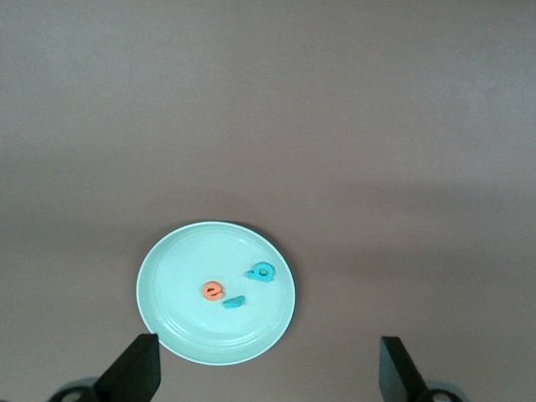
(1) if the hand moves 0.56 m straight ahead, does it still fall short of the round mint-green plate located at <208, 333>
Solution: no
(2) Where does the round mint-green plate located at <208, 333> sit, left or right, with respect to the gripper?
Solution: left
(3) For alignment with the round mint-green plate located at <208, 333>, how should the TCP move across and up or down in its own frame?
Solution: 0.107 m left, then 0.149 m down
